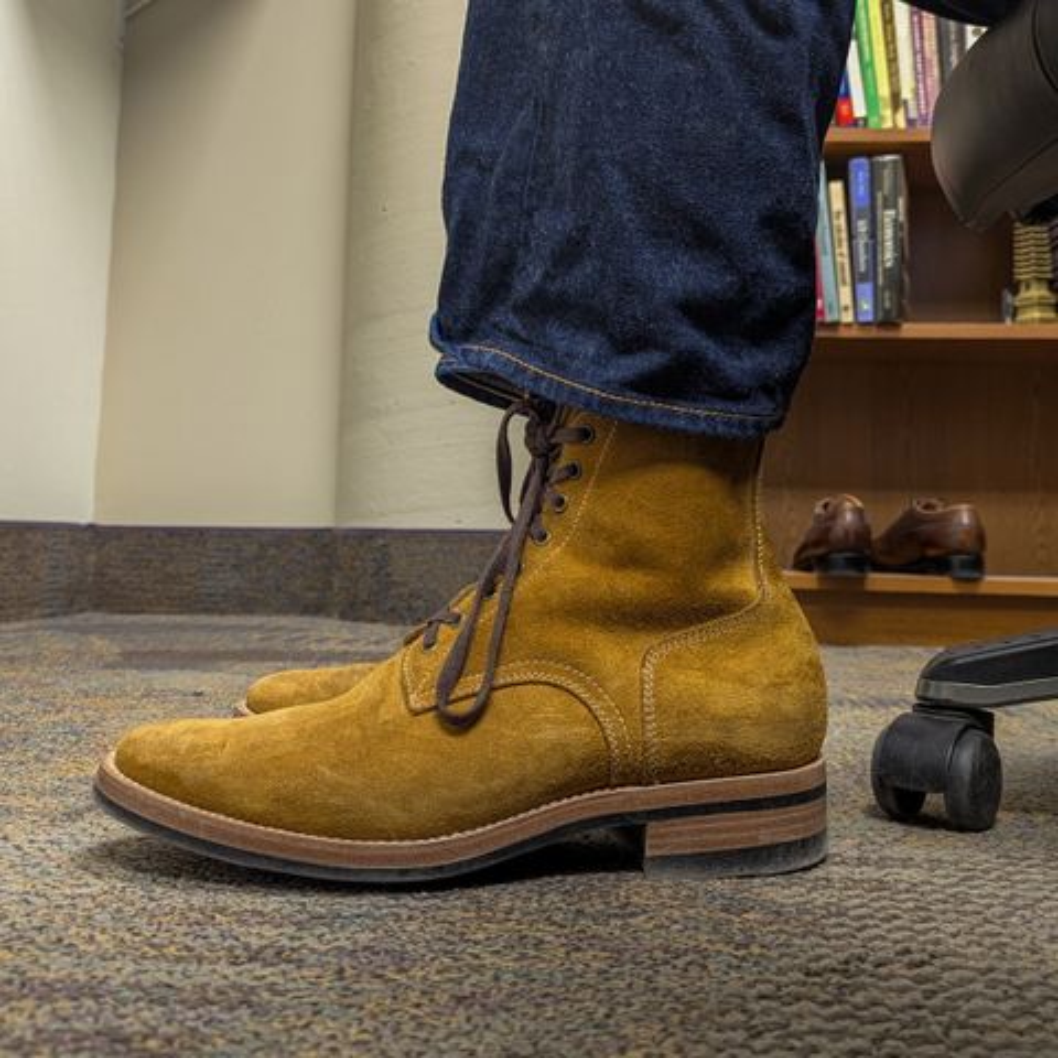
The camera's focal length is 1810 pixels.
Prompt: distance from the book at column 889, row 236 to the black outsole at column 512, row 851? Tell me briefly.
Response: Roughly 154 centimeters in a straight line.

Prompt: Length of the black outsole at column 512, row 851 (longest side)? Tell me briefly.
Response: I'd put the black outsole at column 512, row 851 at 35 centimeters.

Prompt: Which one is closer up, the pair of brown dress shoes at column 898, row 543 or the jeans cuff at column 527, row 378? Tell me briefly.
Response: Closer: the jeans cuff

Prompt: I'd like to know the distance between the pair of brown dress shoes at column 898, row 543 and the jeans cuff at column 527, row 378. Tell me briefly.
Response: I get 146 centimeters.

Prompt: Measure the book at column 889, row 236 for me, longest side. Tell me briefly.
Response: I make the book at column 889, row 236 about 21 centimeters.

